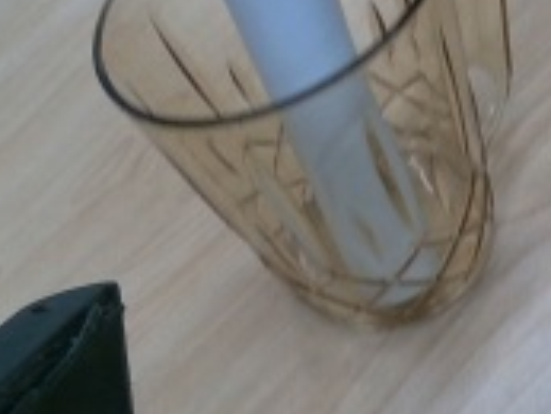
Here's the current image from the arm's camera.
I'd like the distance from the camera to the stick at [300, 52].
~6.5 inches

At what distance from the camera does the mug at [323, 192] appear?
~5.8 inches

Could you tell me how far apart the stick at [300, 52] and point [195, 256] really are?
~4.2 inches

